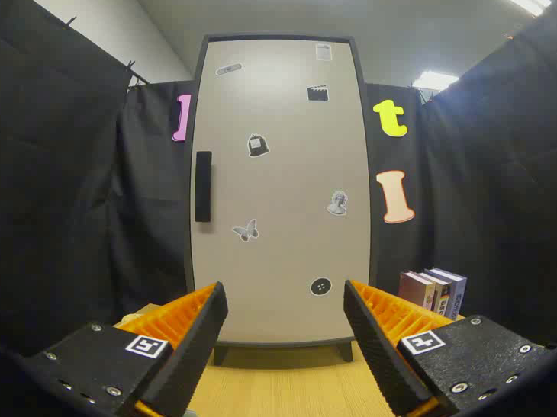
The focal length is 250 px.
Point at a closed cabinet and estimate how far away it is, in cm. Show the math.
Pixel: (282, 188)
Edge pixels: (191, 190), (369, 190)
Apparent size = 369 - 191 = 178 px
True size ≈ 32.6 cm
Depth = focal length * true size / apparent size = 250 * 32.6 / 178 = 45.8 cm
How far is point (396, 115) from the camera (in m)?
1.39
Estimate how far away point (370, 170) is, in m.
0.46
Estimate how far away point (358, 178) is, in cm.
45.5
